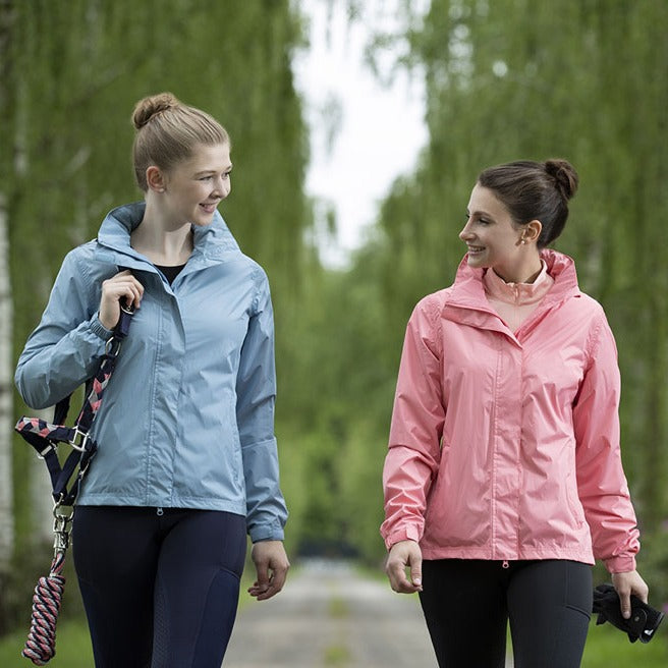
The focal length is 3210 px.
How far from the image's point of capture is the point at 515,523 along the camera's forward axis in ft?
23.6

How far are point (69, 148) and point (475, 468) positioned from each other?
17976 mm

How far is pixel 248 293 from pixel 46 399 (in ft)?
1.85

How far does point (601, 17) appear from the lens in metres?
17.4

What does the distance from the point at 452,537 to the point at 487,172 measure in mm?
938

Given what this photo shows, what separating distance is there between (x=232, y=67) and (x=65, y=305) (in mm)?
15595

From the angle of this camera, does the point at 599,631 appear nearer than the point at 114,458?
No

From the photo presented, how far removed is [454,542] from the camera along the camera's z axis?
723 cm

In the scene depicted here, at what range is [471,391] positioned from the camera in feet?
24.3

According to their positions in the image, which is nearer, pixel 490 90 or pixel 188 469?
pixel 188 469

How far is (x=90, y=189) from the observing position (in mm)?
24891

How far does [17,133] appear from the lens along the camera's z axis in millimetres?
19609

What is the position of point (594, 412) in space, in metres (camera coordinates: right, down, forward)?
(0.60, 0.18, 7.45)

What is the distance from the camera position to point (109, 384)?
705cm

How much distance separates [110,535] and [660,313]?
39.9 ft

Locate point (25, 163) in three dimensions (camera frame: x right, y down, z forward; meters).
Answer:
(-2.07, -1.15, 21.62)

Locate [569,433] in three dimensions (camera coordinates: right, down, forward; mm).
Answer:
(545, 230, 7430)

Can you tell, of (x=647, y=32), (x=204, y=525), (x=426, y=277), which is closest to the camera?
(x=204, y=525)

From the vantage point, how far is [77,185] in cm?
2541

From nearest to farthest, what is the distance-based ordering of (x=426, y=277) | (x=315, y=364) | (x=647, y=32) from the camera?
(x=647, y=32) → (x=426, y=277) → (x=315, y=364)

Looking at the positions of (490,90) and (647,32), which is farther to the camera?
(490,90)

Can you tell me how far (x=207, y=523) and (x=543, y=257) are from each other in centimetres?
141

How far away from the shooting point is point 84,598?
23.2 feet
